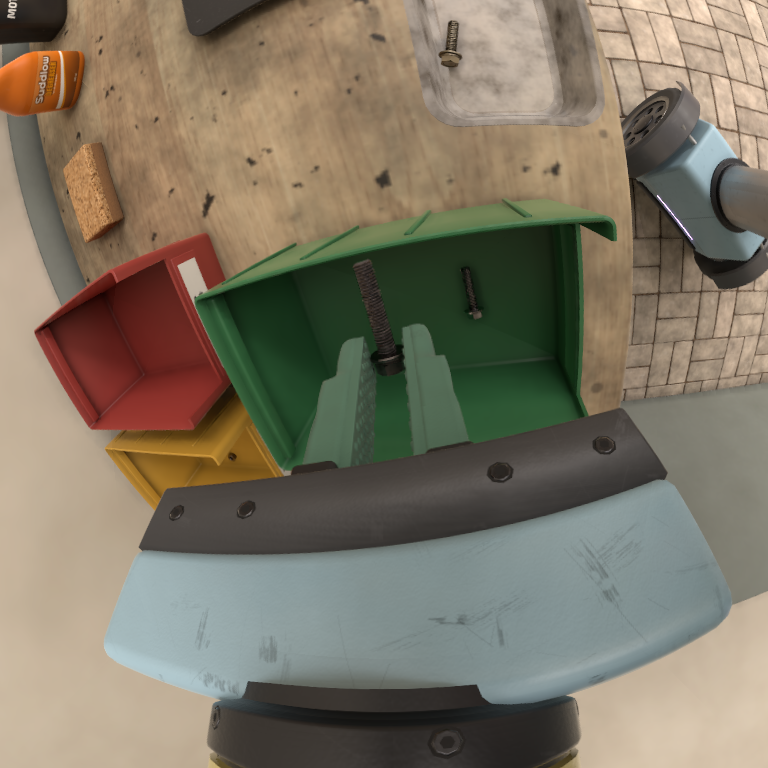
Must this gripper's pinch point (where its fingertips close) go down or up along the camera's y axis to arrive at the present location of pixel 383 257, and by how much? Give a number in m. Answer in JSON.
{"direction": "up", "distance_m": 0.090}

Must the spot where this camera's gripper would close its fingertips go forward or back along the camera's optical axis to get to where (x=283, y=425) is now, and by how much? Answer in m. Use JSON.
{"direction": "forward", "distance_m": 0.111}

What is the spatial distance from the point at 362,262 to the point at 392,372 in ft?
0.154

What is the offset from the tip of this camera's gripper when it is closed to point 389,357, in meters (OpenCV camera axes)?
(0.000, 0.004, -0.010)

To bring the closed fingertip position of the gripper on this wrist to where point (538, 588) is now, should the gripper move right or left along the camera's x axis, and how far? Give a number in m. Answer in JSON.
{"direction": "right", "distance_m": 0.019}

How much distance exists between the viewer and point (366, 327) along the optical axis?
316mm

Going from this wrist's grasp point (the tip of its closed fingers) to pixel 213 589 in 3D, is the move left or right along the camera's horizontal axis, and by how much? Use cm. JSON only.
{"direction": "left", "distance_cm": 3.2}

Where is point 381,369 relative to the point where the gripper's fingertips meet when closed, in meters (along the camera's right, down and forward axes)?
(-0.003, 0.008, -0.004)

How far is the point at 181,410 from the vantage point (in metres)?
0.299

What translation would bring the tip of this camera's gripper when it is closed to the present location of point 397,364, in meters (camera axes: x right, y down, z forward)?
(0.004, 0.006, -0.007)

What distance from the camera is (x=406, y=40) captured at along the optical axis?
16.9cm

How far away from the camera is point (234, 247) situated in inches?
11.74

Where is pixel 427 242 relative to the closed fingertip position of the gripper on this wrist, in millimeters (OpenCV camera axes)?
(32, -97, 108)

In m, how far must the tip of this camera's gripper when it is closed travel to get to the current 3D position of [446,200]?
0.161

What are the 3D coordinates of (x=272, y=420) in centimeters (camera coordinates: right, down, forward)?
(-8.3, 2.7, 25.0)

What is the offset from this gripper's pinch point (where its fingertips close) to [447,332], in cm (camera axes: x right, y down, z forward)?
(5.4, -3.1, 14.9)

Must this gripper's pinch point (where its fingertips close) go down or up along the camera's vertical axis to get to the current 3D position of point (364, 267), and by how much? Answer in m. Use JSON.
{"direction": "up", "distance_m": 0.031}

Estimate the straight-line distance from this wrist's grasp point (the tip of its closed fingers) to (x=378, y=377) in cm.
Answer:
18.9
